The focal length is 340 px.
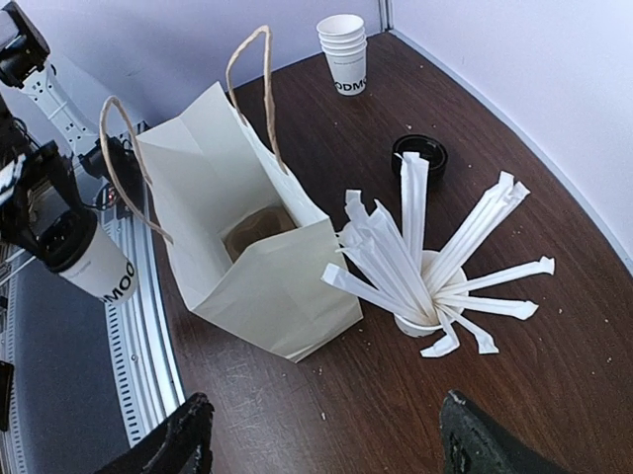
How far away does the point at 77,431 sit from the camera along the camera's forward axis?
1.337 feet

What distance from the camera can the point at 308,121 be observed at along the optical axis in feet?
2.116

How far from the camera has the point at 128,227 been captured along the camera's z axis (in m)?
0.599

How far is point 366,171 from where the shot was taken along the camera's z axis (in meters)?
0.560

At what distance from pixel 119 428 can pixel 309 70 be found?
83.1 centimetres

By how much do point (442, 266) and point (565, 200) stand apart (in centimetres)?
32.1

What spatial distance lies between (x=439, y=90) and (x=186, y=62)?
0.595 metres

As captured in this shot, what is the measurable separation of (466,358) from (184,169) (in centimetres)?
41.4

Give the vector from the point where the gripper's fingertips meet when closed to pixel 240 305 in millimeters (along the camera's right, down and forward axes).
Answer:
(-60, -3, 142)

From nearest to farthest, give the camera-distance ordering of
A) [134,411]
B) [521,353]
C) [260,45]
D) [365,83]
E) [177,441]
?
[177,441]
[521,353]
[134,411]
[365,83]
[260,45]

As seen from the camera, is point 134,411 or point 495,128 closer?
point 134,411

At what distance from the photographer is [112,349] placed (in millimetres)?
478

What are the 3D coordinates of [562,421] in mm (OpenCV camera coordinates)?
(318, 247, 316)

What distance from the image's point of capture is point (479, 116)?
1.912ft

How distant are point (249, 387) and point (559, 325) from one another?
441 millimetres

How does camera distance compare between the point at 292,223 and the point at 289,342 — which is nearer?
the point at 289,342

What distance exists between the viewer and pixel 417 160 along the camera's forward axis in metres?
0.281

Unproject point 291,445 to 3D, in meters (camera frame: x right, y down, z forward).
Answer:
(-0.039, 0.273, 0.373)

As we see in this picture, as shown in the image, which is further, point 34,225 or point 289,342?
point 34,225

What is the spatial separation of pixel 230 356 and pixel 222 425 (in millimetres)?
101

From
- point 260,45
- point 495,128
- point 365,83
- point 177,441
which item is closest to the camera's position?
point 177,441

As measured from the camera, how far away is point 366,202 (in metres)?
0.529

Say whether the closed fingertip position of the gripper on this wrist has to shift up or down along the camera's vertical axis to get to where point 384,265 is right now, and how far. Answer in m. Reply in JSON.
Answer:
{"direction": "up", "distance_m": 0.030}

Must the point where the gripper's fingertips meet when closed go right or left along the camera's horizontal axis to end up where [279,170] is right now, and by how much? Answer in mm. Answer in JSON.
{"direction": "left", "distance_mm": 34}

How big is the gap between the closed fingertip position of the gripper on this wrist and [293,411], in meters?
0.354

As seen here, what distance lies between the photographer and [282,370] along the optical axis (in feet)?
1.395

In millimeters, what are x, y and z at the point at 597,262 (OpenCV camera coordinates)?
(436, 43, 404)
